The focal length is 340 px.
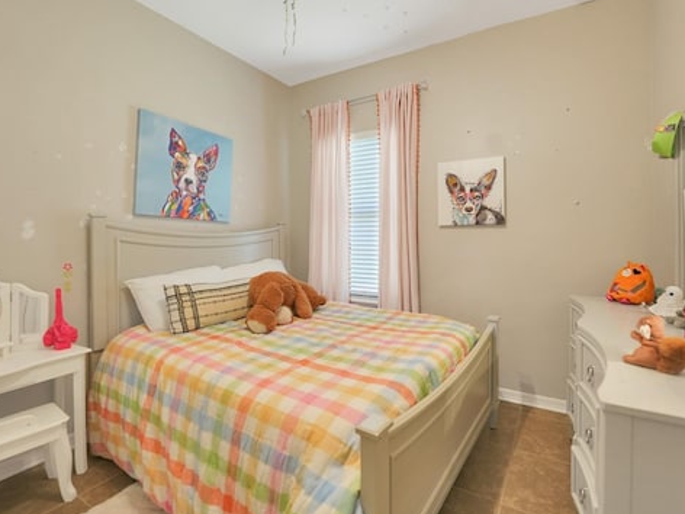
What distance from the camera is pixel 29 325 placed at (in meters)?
1.99

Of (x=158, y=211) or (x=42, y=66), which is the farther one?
(x=158, y=211)

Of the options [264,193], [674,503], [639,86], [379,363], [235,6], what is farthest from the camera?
[264,193]

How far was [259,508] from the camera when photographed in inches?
47.7

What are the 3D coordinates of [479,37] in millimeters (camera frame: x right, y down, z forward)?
(1081, -1714, 2417)

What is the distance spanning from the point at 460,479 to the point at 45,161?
2819 millimetres

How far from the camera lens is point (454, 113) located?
101 inches

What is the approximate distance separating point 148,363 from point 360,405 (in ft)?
3.94

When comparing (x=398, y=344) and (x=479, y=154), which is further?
(x=479, y=154)

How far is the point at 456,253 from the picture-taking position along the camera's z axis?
2633 mm

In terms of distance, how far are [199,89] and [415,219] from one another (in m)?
2.01

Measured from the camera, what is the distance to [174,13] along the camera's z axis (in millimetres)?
2513

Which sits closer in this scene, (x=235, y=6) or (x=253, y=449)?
(x=253, y=449)

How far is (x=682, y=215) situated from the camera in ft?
4.54

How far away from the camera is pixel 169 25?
258 centimetres

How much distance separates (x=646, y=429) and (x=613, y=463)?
0.11 meters

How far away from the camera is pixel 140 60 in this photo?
245 cm

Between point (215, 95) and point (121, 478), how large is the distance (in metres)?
2.65

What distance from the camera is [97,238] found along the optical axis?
2220 millimetres

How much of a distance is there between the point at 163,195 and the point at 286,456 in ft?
6.90

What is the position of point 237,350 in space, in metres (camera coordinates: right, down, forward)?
(-0.50, 0.46, 1.80)

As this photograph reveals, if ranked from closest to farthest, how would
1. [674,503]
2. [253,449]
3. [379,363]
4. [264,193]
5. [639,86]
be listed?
[674,503] → [253,449] → [379,363] → [639,86] → [264,193]

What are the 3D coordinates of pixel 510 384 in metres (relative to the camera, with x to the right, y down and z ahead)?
(1.29, 0.96, 2.46)
